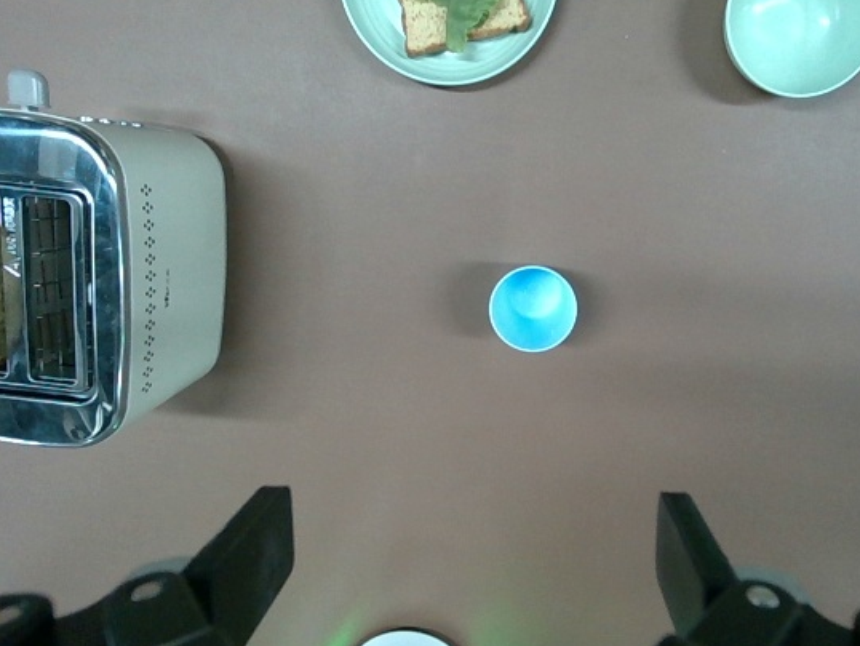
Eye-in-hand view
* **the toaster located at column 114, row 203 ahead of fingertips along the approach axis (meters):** 0.286
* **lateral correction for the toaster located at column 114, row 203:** left
